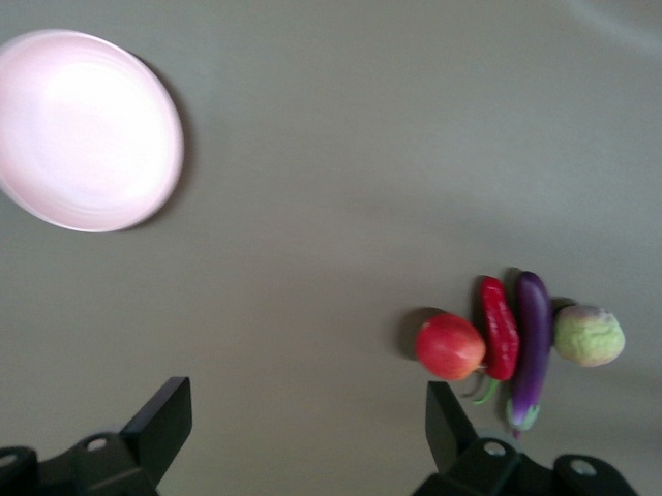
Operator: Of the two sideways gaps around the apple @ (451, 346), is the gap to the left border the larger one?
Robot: Yes.
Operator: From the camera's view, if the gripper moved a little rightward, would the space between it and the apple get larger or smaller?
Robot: Smaller.
